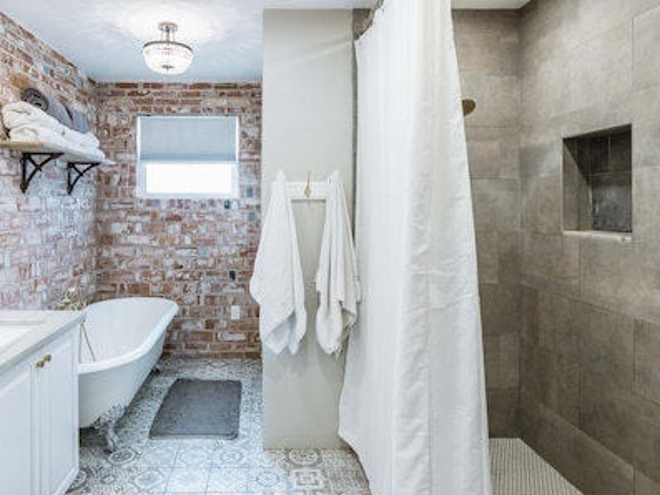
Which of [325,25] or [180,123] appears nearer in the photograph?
[325,25]

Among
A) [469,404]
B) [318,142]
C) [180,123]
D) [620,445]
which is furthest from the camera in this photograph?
[180,123]

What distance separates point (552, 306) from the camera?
2.59 metres

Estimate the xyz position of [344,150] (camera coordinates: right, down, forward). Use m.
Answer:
(0.06, -0.55, 2.60)

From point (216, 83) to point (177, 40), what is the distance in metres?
1.05

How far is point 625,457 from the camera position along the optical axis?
216 cm

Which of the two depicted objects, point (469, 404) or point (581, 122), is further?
point (581, 122)

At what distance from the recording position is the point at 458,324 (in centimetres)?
160

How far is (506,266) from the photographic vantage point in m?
2.83

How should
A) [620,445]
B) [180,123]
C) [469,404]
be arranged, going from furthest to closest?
[180,123] → [620,445] → [469,404]

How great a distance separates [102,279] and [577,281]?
3.48 m

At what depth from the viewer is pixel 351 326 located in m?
2.51

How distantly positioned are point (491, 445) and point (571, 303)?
94cm

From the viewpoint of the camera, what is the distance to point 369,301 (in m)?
2.23

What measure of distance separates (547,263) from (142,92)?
3306mm

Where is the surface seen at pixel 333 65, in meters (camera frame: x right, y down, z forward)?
(0.00, -1.02, 2.57)

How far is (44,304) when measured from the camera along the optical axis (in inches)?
111

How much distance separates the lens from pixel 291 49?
8.28 ft

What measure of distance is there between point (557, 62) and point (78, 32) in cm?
268

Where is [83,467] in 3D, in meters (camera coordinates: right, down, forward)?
(-1.31, 1.17, 2.28)

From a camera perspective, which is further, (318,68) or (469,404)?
(318,68)

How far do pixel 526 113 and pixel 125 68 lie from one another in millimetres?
2817

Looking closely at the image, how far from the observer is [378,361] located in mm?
2058
